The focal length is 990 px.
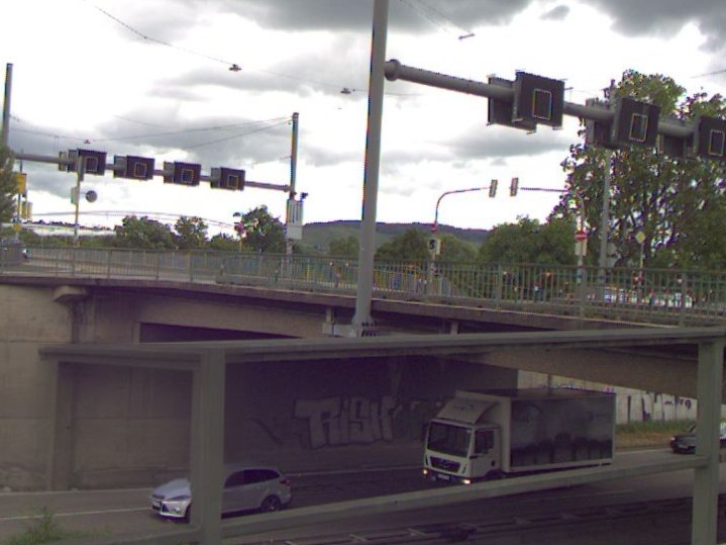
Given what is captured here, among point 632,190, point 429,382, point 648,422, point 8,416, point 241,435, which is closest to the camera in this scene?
point 8,416

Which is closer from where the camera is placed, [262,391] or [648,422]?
[262,391]

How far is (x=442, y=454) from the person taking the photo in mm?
37819

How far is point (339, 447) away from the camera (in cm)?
4272

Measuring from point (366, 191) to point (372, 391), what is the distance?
2138 centimetres

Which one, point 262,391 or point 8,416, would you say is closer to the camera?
point 8,416

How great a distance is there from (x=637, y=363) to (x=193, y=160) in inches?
1604

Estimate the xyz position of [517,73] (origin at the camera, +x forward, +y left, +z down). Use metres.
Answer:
(27.69, -4.02, -5.14)

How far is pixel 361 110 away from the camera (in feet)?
80.8

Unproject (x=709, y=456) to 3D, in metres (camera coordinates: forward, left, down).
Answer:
(48.46, -15.24, 7.90)

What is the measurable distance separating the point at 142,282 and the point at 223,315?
552 centimetres

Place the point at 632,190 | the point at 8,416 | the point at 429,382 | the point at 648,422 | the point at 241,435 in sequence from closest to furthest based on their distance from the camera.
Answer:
the point at 8,416, the point at 241,435, the point at 429,382, the point at 648,422, the point at 632,190

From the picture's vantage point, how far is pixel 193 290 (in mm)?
33329

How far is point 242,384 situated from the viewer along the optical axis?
1579 inches

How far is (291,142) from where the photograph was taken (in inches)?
2501

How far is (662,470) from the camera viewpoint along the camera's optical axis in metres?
43.2

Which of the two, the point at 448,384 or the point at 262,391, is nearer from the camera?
the point at 262,391

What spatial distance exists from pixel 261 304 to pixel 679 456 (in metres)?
25.1

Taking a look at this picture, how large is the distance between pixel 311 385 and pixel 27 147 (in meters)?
21.3

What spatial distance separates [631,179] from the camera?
83699mm

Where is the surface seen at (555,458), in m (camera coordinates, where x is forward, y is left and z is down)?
(40.04, -7.14, 6.79)

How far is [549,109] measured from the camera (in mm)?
28342

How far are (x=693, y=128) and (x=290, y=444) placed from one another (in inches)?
759
